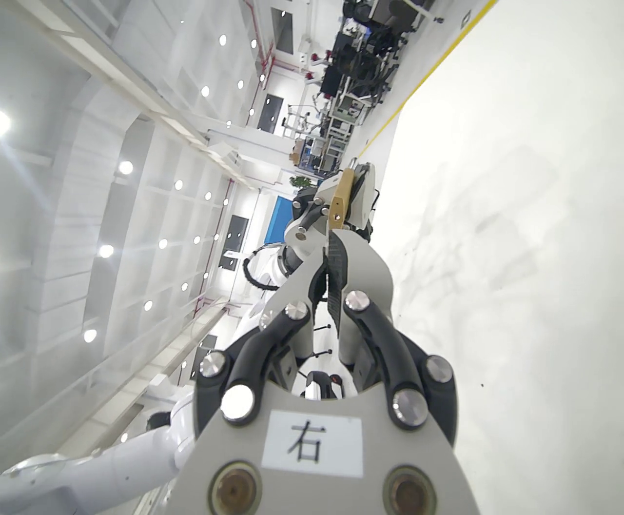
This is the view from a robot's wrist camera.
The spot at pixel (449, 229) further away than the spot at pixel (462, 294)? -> yes
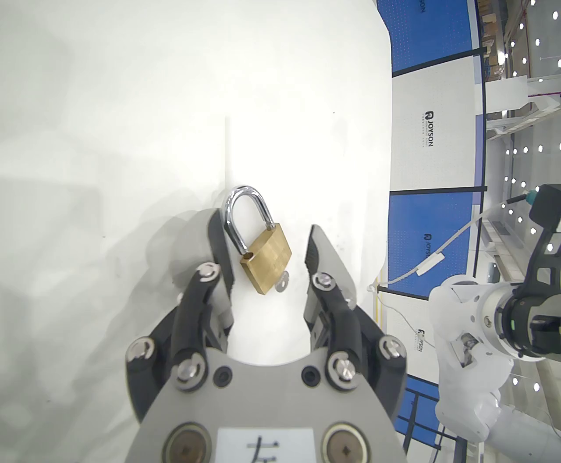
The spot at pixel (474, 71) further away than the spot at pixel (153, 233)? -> yes
